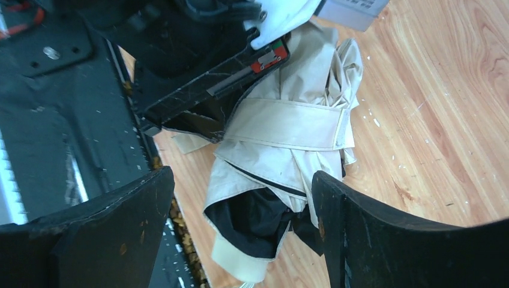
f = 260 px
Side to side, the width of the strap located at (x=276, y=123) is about 3.1 centimetres.
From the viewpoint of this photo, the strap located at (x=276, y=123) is 17.2 centimetres away.
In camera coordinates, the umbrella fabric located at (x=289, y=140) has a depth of 16.8 centimetres.
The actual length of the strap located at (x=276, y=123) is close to 7.9 centimetres.
